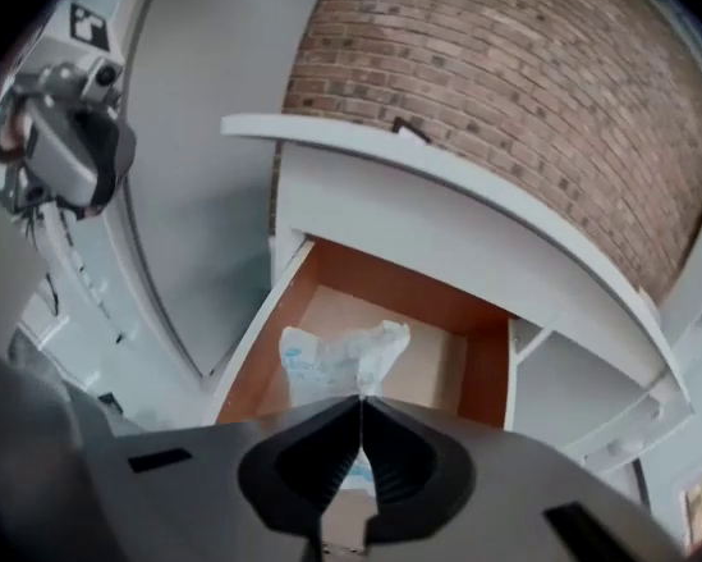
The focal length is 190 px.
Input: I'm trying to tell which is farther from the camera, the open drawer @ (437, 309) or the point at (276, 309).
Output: open drawer @ (437, 309)
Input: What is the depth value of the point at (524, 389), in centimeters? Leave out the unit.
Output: 43.0
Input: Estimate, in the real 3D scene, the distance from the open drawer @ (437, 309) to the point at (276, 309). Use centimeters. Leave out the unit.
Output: 22.2
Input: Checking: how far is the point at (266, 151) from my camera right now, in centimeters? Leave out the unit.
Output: 55.3
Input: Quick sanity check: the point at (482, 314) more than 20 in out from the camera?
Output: no
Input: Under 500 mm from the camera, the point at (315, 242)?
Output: yes
